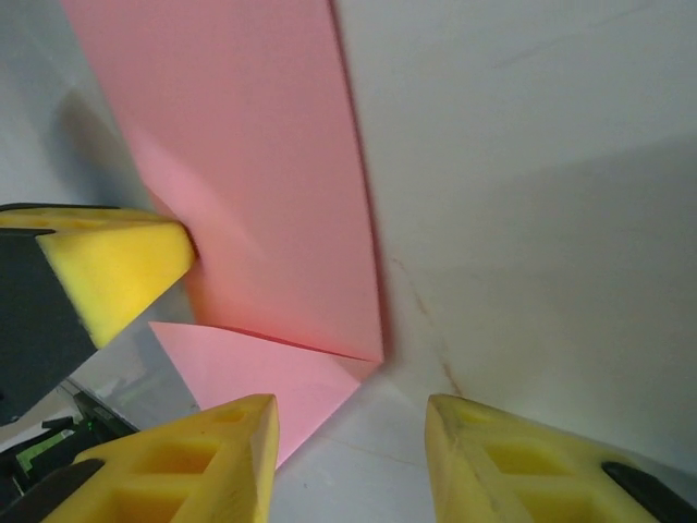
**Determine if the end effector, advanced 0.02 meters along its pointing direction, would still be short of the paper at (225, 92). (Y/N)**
Y.

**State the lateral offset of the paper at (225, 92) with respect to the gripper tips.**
Best guess: 3.0 centimeters to the left.

